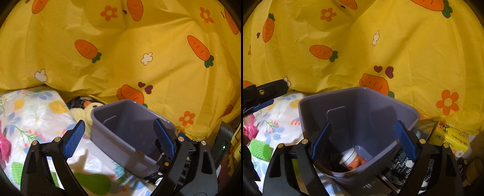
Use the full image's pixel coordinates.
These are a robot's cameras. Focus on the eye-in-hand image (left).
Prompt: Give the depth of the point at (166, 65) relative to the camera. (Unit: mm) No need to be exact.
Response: 356 millimeters

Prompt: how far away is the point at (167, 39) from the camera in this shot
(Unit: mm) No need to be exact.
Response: 323 millimeters

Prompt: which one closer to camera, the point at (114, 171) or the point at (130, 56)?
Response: The point at (114, 171)

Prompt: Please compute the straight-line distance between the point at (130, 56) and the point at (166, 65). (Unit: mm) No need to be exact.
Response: 189 millimeters

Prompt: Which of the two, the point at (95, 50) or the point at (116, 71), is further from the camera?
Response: The point at (116, 71)

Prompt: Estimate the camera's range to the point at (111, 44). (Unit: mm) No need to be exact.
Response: 448 millimeters

